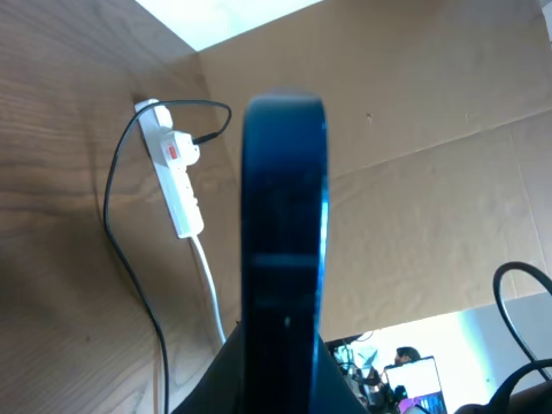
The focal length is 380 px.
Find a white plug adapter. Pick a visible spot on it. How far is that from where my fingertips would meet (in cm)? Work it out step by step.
Where the fingertips would meet: at (276, 339), depth ≈ 9.5 cm
White plug adapter: at (174, 150), depth ≈ 51.8 cm
Ahead = object depth - fingertip depth = 51.8 - 9.5 = 42.3 cm
Right of the fingertips ≈ -14.6 cm
Down from the fingertips ≈ -11.3 cm
Total distance = sqrt(ahead^2 + right^2 + down^2) = sqrt(42.3^2 + (-14.6)^2 + (-11.3)^2) = 46.2 cm
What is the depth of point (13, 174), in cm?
29.6
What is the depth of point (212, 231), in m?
0.70
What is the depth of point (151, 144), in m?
0.53
